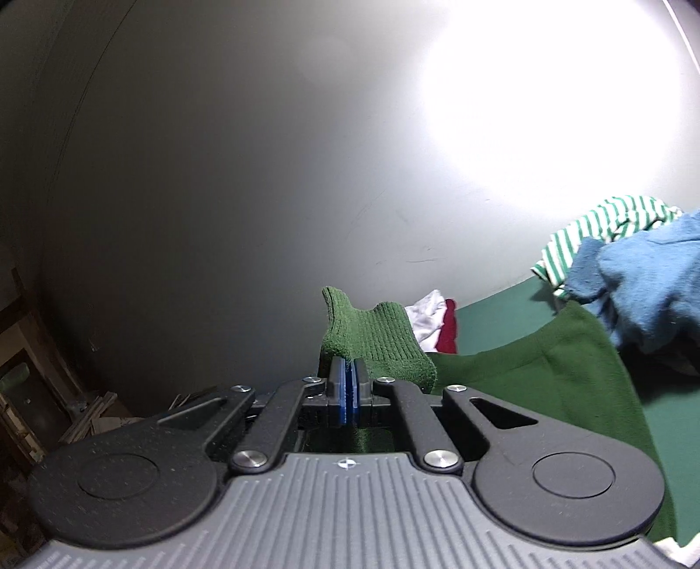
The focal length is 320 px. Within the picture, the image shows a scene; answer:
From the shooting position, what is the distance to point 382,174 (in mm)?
604

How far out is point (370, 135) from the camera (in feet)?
1.886

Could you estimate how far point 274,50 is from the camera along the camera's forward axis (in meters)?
0.532

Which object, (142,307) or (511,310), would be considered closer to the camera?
(511,310)

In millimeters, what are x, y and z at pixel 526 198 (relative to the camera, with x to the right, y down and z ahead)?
(339, -162, 533)

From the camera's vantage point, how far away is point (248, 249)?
781mm

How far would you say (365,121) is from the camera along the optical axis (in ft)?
1.855

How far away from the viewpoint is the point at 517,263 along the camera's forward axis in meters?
0.591

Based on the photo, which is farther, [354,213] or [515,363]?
[354,213]

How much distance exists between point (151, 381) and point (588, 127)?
1.771 meters

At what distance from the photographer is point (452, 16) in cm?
41.3

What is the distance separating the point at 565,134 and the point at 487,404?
0.605 meters

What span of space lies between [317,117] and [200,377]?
3.258 ft

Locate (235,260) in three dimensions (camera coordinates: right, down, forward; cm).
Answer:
(-28.7, -6.4, 81.0)

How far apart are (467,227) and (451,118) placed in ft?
0.696

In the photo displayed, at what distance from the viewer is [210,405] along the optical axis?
0.261 feet

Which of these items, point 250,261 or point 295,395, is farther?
point 250,261

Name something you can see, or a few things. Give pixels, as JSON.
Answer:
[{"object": "ribbed green cuff", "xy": [372, 336]}]
